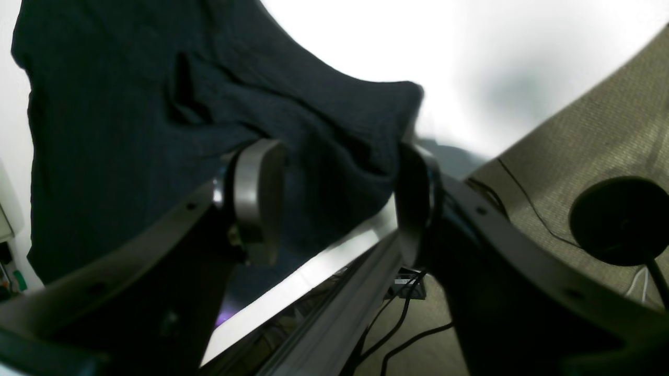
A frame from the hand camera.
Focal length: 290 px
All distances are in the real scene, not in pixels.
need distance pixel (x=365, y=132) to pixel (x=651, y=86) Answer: 80.0cm
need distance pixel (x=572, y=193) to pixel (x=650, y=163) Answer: 15.4cm
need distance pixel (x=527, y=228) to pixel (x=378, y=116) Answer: 81.2cm
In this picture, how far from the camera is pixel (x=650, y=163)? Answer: 62.1cm
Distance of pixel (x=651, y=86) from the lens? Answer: 58.6cm
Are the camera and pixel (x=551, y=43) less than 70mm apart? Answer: no
